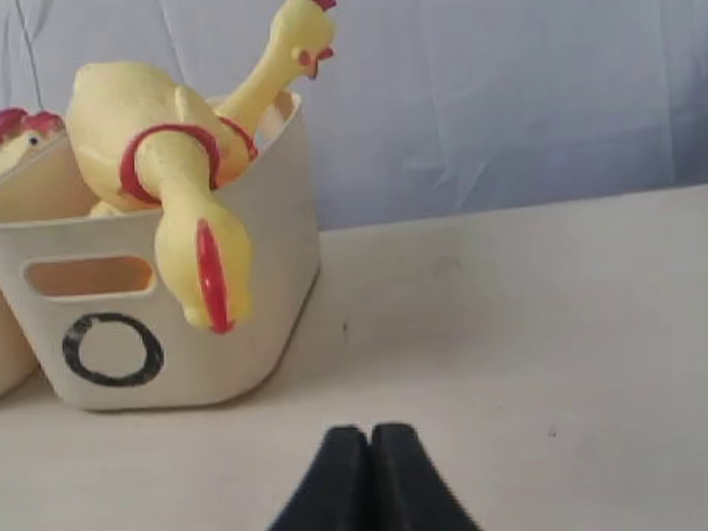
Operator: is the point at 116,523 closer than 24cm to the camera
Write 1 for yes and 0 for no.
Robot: 0
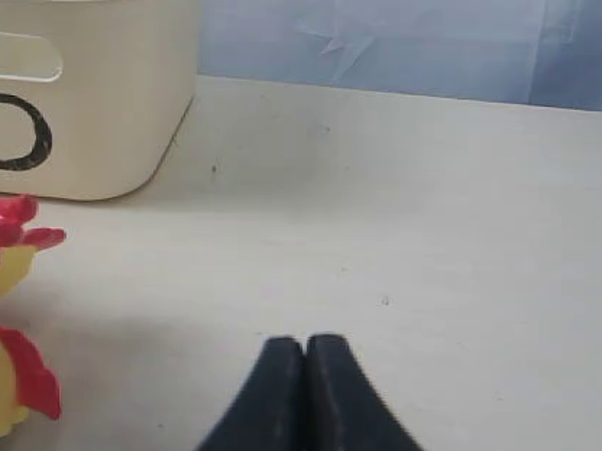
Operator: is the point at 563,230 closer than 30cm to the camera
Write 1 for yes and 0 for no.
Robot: 0
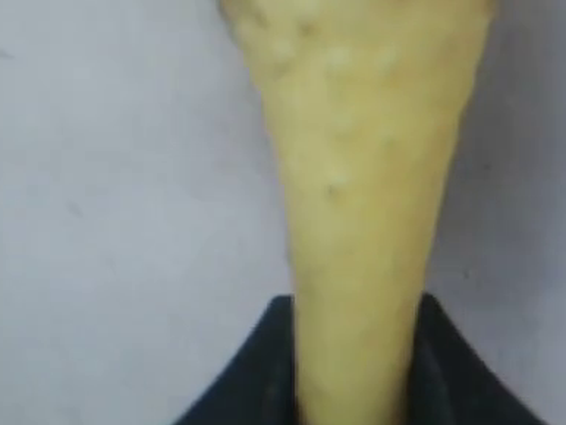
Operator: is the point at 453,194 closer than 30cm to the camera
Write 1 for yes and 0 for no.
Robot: 1
